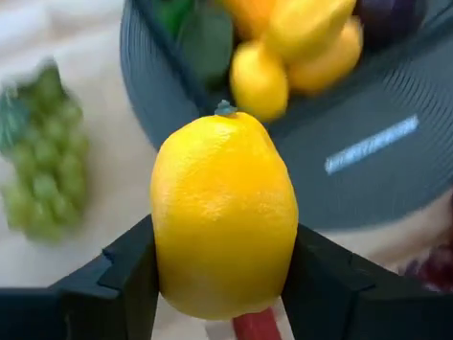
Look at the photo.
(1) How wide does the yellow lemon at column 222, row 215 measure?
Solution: 4.0 cm.
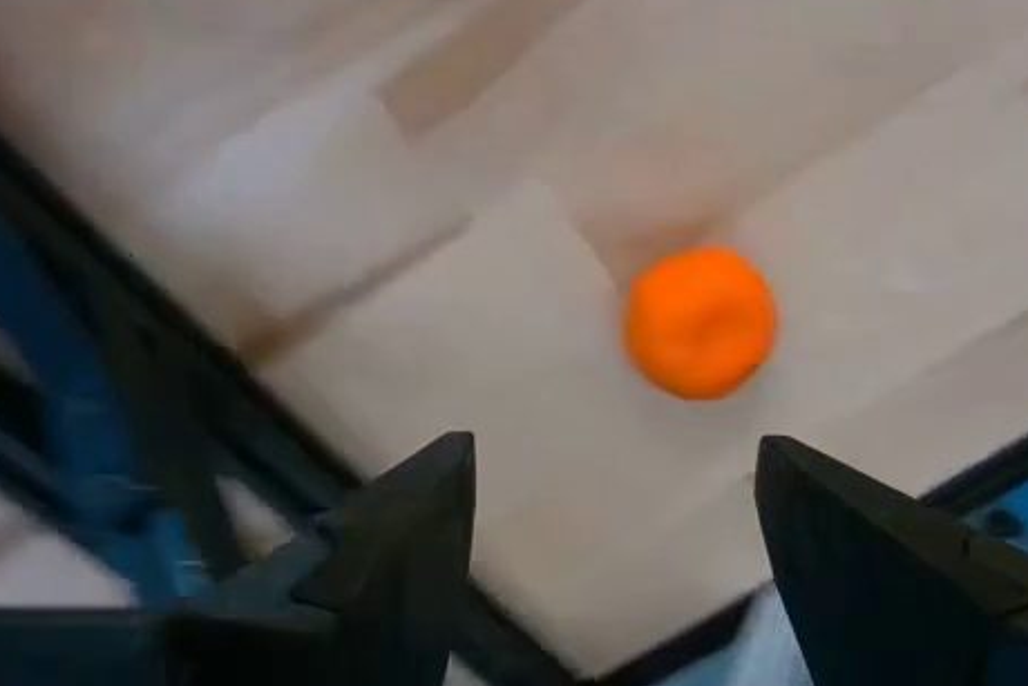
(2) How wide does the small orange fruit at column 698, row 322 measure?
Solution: 4.4 cm.
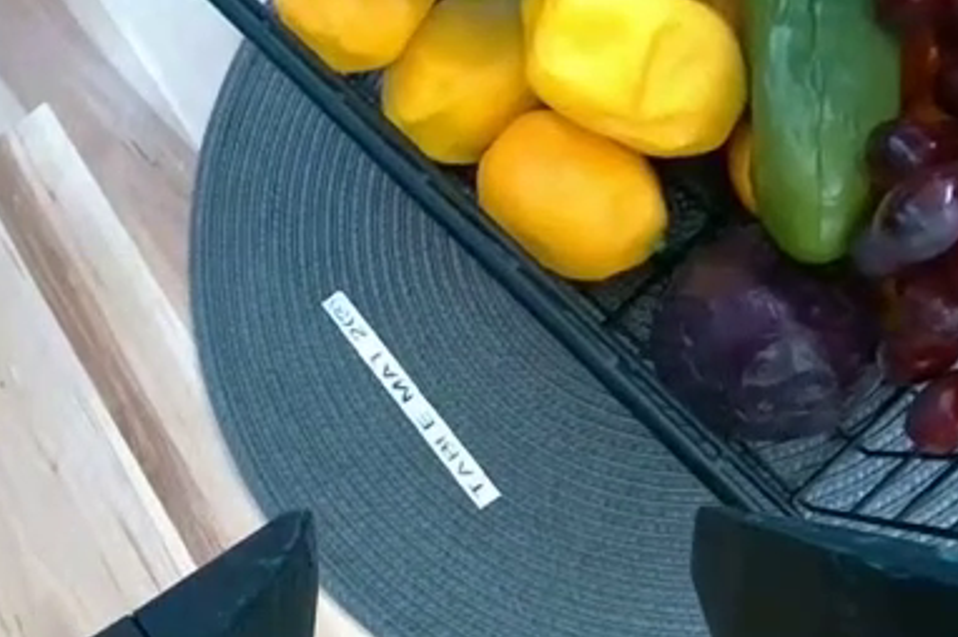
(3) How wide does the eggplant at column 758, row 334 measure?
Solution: 5.8 cm.
